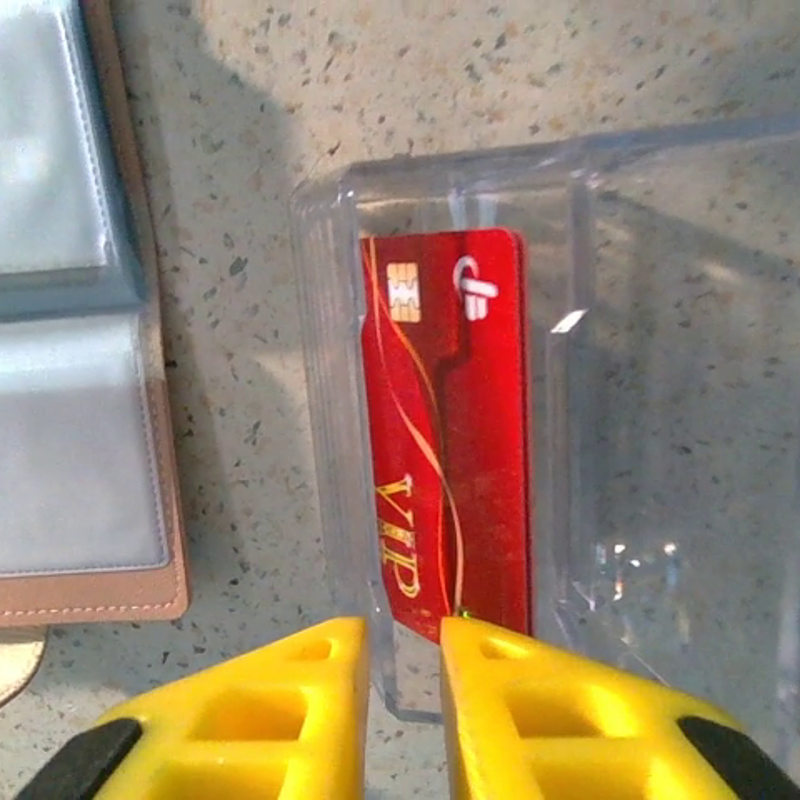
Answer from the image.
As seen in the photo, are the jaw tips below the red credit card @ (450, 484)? yes
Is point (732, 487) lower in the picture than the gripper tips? no
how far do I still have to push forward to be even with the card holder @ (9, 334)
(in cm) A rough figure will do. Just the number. 7
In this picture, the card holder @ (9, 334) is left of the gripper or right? left
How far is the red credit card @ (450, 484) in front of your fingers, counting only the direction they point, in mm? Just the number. 31
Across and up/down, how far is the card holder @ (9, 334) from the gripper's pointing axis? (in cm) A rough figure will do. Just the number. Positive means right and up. [-9, 2]
